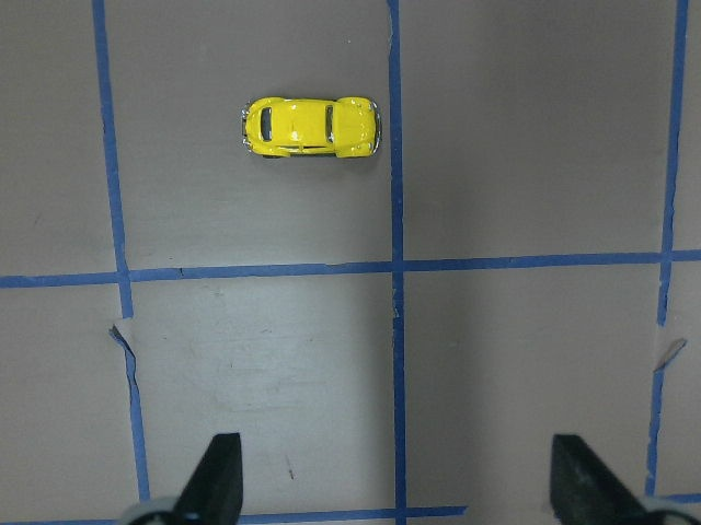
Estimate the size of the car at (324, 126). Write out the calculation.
True span ≈ 11.2 cm
Endpoints: (242, 126), (380, 126)
Span in pixels = 380 - 242 = 138 px
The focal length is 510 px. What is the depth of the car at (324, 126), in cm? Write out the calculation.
Depth = focal length × true span / span in pixels = 510 × 11.2 / 138 = 41.4 cm
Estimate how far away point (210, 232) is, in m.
0.442
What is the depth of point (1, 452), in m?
0.467
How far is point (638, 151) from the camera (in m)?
0.439
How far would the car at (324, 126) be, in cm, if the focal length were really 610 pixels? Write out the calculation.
Depth = focal length × true span / span in pixels = 610 × 11.2 / 138 = 49.5 cm
